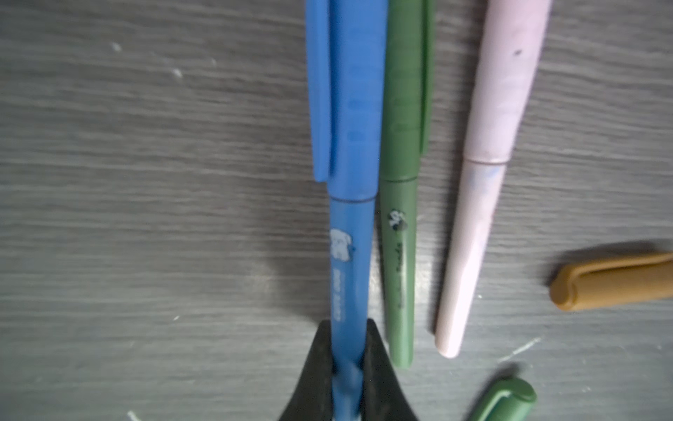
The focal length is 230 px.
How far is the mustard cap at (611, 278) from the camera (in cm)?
9.0
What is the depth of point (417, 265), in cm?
9.4
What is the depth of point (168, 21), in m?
0.061
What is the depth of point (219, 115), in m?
0.069
